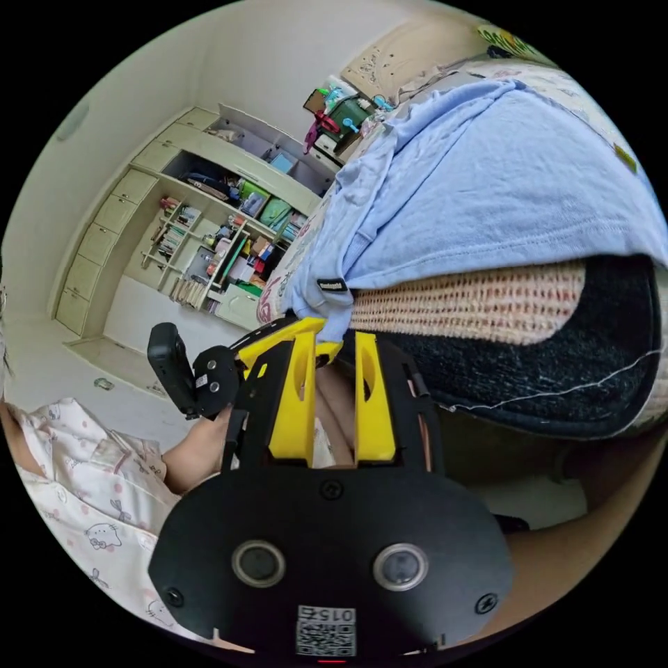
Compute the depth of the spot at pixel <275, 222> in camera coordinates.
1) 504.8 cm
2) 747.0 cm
1
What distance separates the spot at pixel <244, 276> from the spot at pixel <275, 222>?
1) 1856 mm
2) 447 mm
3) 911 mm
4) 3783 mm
1
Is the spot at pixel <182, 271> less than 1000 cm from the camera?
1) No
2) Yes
2
